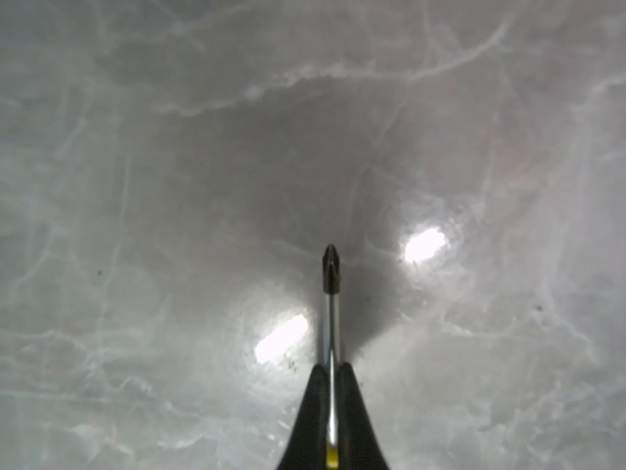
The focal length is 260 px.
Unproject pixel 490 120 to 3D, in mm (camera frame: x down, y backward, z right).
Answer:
(-28, -64, 46)

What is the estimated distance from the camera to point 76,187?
79 millimetres

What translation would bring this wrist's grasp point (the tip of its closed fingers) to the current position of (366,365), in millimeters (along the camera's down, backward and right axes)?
(-2, -3, 15)

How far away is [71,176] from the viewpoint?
77 mm

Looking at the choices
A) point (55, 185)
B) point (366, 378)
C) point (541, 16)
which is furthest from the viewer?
point (366, 378)

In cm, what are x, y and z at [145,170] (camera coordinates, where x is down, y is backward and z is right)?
(-1.7, -7.5, -4.6)

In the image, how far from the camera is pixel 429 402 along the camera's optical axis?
4.11 inches

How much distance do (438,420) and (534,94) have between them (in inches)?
4.52

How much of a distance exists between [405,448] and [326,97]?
0.14 meters

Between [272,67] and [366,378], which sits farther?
[366,378]

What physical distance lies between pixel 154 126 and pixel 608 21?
0.367 ft

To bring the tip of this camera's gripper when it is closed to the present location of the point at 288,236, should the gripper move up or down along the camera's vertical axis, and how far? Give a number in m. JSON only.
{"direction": "up", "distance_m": 0.047}

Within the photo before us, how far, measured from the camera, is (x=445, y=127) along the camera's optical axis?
0.07 metres

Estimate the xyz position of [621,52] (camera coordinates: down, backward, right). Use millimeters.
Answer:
(-41, -56, 74)

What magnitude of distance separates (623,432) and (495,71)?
153 mm

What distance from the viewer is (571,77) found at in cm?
5.9

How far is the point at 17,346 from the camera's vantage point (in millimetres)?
104

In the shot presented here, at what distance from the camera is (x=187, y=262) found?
0.283ft

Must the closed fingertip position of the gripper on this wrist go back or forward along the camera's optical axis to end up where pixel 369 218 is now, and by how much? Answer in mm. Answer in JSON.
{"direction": "back", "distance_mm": 19}

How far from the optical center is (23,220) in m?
0.08

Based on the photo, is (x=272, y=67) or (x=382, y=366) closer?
(x=272, y=67)

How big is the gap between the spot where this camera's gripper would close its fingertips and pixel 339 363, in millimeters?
6

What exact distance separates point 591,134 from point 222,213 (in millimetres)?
102

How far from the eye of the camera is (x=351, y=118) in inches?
2.61

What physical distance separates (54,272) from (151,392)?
0.05 m

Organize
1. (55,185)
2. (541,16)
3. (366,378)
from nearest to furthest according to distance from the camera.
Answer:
1. (541,16)
2. (55,185)
3. (366,378)

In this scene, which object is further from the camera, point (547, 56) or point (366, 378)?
point (366, 378)
